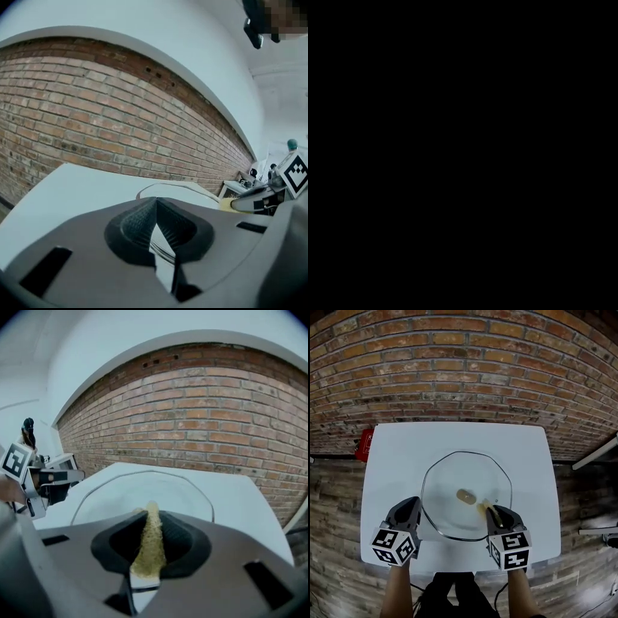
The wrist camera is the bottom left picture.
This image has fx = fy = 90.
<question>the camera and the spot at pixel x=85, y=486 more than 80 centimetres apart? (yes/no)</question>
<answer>no</answer>
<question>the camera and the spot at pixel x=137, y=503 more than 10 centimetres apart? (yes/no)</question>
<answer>yes</answer>
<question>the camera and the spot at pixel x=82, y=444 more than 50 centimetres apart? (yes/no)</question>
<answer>yes</answer>
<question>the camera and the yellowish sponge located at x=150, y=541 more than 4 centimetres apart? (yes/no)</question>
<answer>yes</answer>
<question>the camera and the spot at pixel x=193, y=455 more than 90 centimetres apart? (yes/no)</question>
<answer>no</answer>
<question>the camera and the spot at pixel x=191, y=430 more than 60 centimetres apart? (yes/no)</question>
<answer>no</answer>
